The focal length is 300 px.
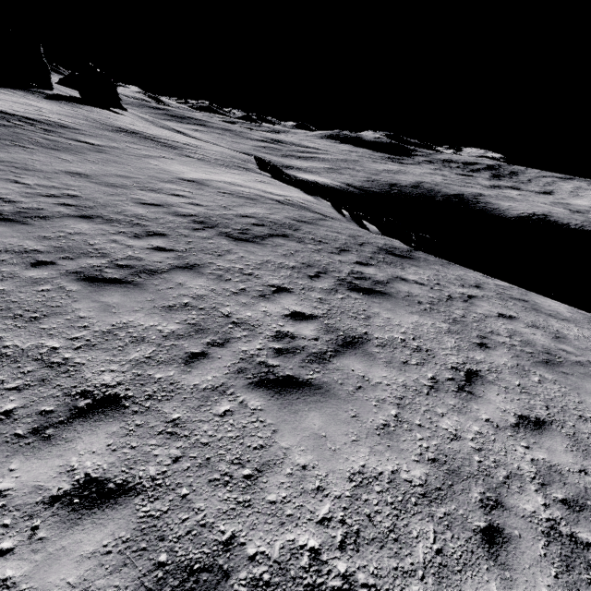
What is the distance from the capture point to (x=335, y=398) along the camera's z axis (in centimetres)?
428

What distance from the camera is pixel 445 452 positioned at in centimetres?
383

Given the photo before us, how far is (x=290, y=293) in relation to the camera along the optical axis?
22.2 feet

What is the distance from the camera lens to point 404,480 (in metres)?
3.40

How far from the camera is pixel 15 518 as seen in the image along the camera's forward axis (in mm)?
2477

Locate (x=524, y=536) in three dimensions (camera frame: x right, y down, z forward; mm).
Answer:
(2406, 2543, 3111)

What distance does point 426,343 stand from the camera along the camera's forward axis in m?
6.03

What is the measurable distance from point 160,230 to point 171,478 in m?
7.25

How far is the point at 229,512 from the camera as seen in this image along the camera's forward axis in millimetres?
2807

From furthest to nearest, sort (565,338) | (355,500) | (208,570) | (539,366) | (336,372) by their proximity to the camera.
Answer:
(565,338), (539,366), (336,372), (355,500), (208,570)

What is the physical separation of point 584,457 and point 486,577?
9.11 ft

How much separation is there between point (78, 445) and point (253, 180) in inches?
724

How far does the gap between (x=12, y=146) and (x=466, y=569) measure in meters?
20.3

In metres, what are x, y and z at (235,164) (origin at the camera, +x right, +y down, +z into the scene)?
(-4.93, -10.81, 24.45)

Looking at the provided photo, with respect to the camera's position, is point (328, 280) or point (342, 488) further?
point (328, 280)

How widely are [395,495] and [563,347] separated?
6.53 meters

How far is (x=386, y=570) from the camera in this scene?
264cm

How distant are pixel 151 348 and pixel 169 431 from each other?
1.50 meters

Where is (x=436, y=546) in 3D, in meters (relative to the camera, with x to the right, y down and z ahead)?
(1.37, 2.45, 2.88)

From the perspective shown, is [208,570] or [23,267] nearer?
[208,570]

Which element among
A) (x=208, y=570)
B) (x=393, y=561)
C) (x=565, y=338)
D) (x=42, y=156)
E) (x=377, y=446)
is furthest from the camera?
(x=42, y=156)

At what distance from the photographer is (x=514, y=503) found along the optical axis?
11.2 ft

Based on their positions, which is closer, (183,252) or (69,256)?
(69,256)
